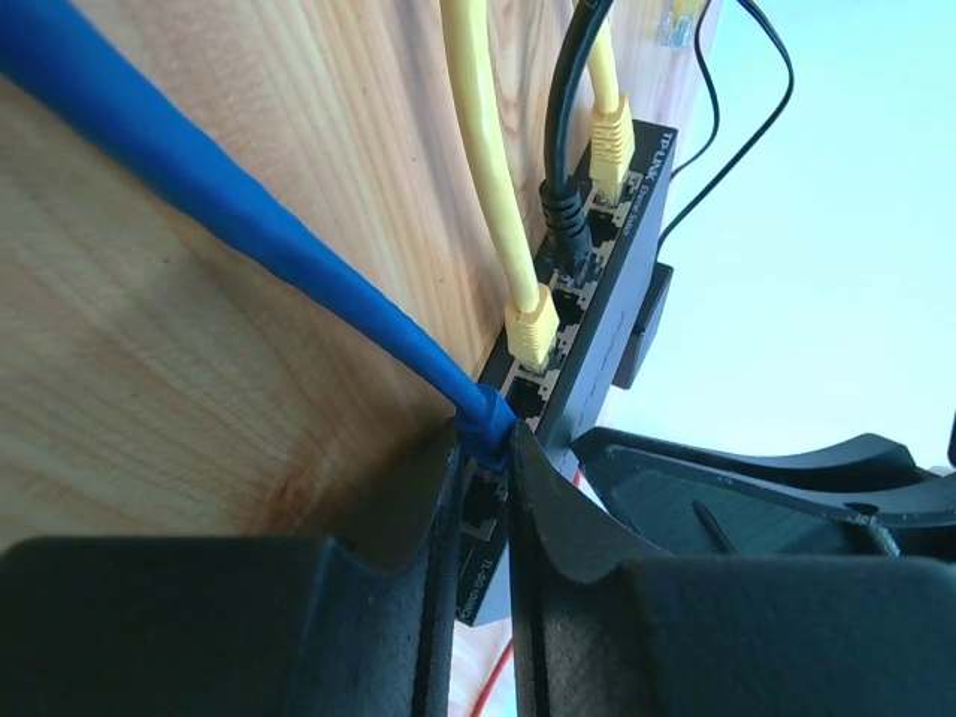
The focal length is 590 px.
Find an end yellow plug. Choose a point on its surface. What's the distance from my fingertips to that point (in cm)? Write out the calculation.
Where the fingertips would meet: pixel (483, 443), depth ~ 14.9 cm
End yellow plug: pixel (613, 130), depth ~ 15.3 cm
Ahead = object depth - fingertip depth = 15.3 - 14.9 = 0.4 cm
Right of the fingertips ~ 3.4 cm
Down from the fingertips ~ -8.2 cm
Total distance = sqrt(ahead**2 + right**2 + down**2) = sqrt(0.4**2 + 3.4**2 + (-8.2)**2) = 8.9 cm
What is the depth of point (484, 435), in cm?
13.1
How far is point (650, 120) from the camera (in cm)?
27.6
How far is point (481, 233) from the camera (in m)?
0.129
